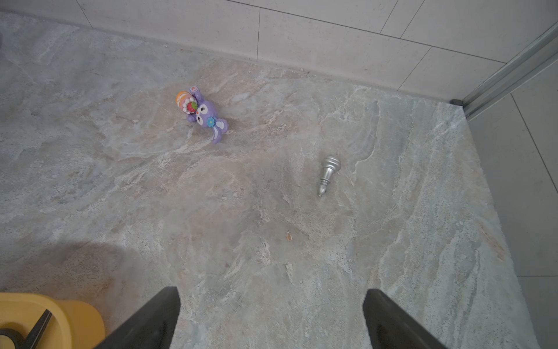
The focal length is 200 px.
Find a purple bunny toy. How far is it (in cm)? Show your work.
Pixel: (206, 118)
Endpoints: (197, 122), (214, 105)
Span in the image = sqrt((214 - 197)^2 + (122 - 105)^2) = 24 px
Actual span ≈ 3.6 cm
Distance = focal length * actual span / span in the image = 200 * 3.6 / 24 = 30.0 cm
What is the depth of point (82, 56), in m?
0.349
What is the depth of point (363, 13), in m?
0.321
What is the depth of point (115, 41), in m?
0.369
